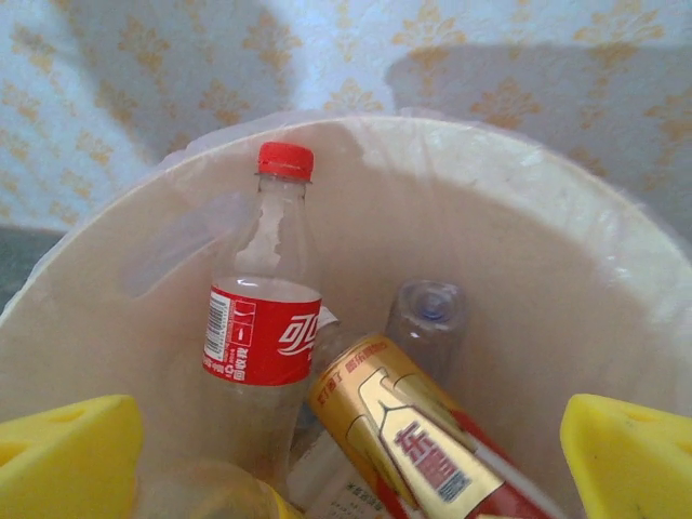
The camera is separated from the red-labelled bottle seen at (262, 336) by eight inches.
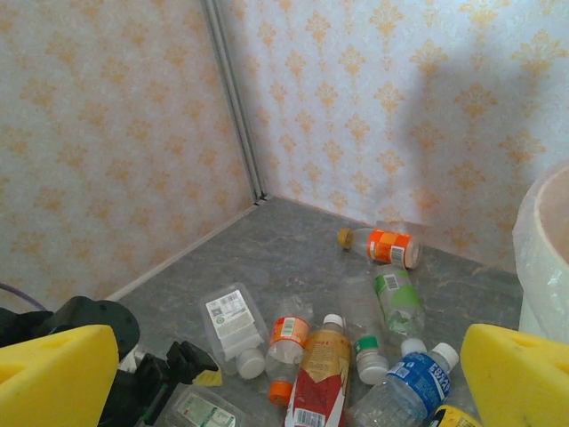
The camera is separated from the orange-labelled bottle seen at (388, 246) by twenty-five inches.
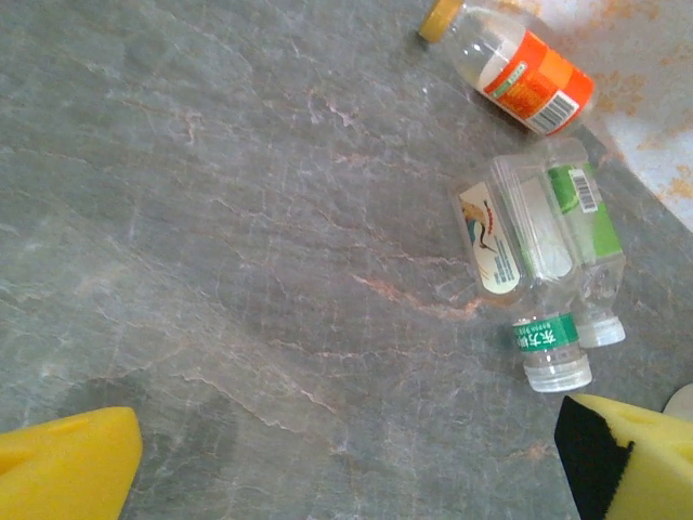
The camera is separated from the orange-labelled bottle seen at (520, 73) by thirteen inches.
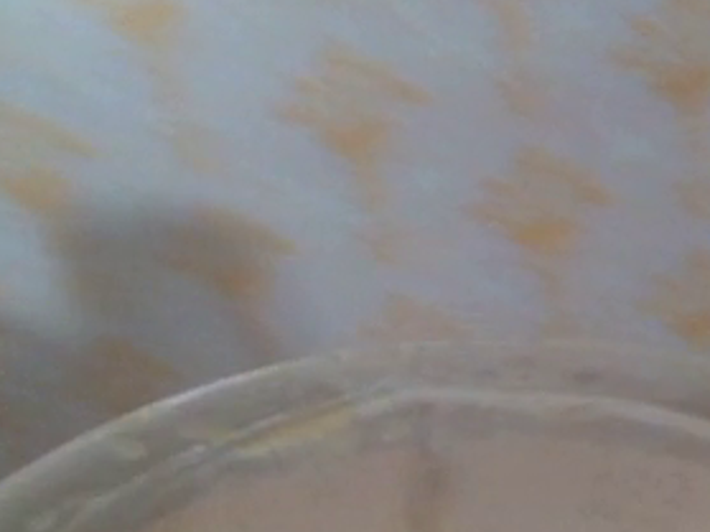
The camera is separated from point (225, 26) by seventeen inches.
